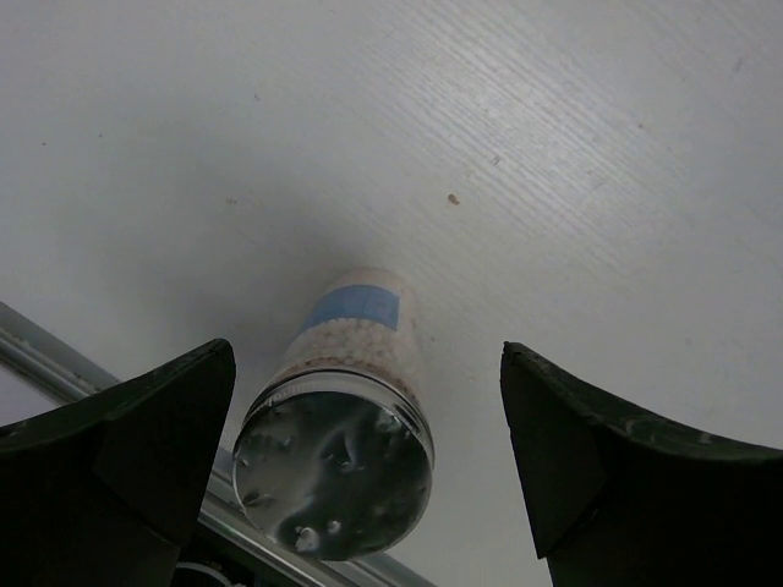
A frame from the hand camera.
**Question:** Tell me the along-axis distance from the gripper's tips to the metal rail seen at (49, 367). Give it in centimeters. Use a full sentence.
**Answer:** The forward offset of the metal rail seen at (49, 367) from the gripper's fingertips along the tool axis is 6.8cm.

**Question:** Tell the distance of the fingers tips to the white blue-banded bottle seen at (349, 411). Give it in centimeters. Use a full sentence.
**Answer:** From the fingertips, the distance to the white blue-banded bottle seen at (349, 411) comes to 2.7cm.

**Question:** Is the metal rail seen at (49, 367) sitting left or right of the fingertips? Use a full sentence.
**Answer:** Relative to my fingers, the metal rail seen at (49, 367) is on my left.

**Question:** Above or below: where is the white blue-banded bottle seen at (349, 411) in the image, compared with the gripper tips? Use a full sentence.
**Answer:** In the image, the white blue-banded bottle seen at (349, 411) is below the gripper tips.

